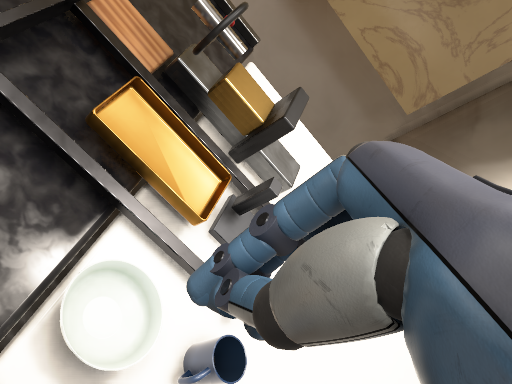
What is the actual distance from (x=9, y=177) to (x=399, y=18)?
1.92 metres

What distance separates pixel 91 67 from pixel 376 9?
1.63 metres

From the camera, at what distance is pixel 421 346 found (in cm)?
6.7

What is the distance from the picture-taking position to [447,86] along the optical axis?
6.911 feet

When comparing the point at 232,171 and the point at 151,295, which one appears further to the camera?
the point at 232,171

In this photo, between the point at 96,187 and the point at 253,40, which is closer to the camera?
the point at 96,187

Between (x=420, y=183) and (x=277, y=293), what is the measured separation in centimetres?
4.1

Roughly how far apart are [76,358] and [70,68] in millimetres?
521

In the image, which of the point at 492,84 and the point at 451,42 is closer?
the point at 451,42

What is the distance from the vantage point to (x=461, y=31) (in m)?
1.93

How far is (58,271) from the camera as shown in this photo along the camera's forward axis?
623 mm

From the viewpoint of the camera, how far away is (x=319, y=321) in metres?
0.09

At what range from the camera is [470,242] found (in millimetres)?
66

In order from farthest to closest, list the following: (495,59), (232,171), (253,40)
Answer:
(495,59), (253,40), (232,171)

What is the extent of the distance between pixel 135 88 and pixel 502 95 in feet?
7.62

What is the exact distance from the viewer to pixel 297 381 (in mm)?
874

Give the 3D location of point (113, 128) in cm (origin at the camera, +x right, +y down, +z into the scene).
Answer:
(-25.8, -11.5, 73.5)

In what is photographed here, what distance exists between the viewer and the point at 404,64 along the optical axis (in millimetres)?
2106

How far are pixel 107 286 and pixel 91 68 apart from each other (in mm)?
440

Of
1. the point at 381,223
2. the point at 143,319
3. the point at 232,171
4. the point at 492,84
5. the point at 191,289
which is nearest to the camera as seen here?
the point at 381,223

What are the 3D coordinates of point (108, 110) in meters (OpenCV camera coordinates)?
(-0.270, -0.149, 0.742)

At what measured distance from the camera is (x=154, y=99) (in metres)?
0.81

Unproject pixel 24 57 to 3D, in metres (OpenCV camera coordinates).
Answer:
(-0.407, -0.237, 0.713)
